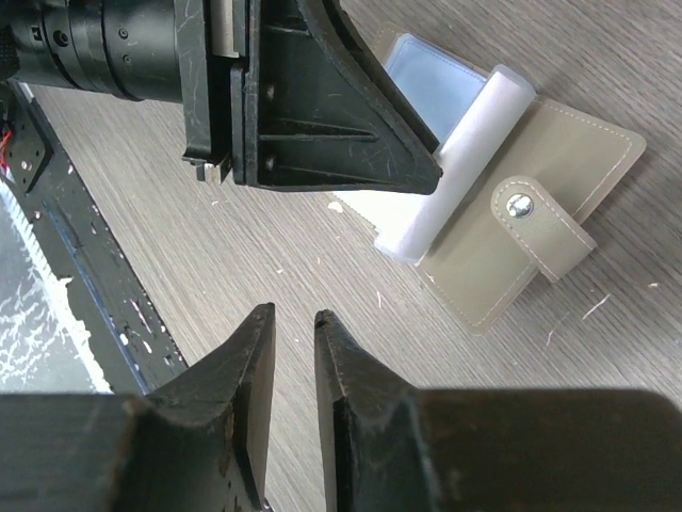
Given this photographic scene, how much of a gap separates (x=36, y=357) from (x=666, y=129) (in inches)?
23.03

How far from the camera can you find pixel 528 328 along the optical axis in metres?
0.248

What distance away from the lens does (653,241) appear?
0.220 m

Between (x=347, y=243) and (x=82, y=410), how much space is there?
0.265m

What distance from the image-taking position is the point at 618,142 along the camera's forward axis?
200 mm

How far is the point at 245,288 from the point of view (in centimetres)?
33.9

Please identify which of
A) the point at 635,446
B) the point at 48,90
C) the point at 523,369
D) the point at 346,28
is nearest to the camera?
the point at 635,446

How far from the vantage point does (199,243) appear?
14.13 inches

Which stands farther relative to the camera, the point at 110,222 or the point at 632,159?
the point at 110,222

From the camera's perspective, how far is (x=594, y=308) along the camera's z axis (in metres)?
0.233

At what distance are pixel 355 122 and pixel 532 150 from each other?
90 mm

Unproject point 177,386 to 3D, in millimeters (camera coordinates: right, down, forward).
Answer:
(-30, 24, 82)

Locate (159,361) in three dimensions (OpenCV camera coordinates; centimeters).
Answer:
(-16.0, 9.3, 39.2)

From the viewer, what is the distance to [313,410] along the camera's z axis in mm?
317

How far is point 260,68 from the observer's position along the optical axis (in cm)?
16.0

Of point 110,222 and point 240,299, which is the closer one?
point 240,299

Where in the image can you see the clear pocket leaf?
(469, 149)

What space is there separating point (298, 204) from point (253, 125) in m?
0.141
